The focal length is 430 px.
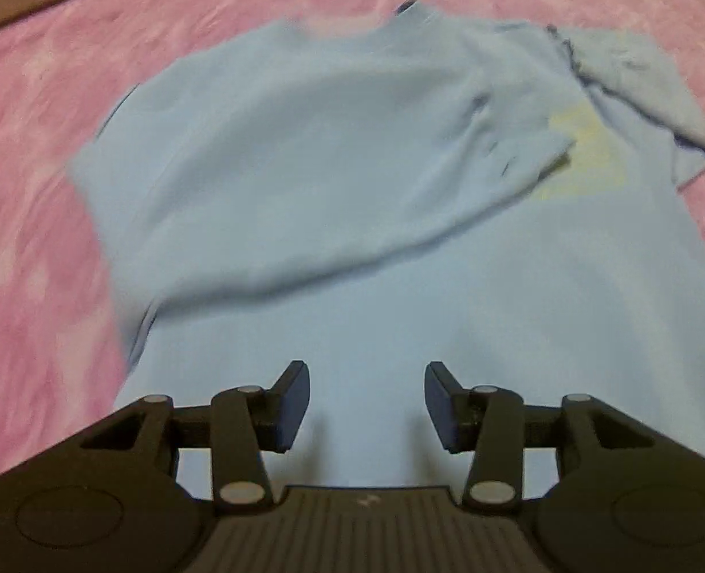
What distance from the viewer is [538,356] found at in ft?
0.796

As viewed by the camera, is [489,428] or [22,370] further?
[22,370]

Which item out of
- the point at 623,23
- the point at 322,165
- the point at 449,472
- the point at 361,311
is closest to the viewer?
the point at 449,472

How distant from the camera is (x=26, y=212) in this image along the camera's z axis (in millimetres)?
273

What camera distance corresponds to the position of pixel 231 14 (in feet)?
1.137

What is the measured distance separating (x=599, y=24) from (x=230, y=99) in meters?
0.443

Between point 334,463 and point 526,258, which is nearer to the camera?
point 334,463

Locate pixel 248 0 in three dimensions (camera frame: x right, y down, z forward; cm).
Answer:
(-10.9, -29.1, 35.5)

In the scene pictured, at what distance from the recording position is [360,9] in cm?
35.5

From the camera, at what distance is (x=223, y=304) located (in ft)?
0.814

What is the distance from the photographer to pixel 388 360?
241 mm

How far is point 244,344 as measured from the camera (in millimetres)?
241

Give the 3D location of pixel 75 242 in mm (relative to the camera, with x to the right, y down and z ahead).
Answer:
(-205, -31, 266)

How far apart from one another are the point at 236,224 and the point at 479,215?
0.534 feet

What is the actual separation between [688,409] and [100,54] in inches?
23.62

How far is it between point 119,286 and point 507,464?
25.3 cm

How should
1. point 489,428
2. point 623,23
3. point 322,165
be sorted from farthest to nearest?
point 623,23
point 322,165
point 489,428

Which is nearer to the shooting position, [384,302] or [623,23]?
[384,302]

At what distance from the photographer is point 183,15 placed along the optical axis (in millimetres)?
346

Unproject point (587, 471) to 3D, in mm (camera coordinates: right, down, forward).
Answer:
(41, 33, 61)

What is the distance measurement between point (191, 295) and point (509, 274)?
0.201 metres

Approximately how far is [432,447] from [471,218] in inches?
5.94

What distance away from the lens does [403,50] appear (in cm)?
33.7
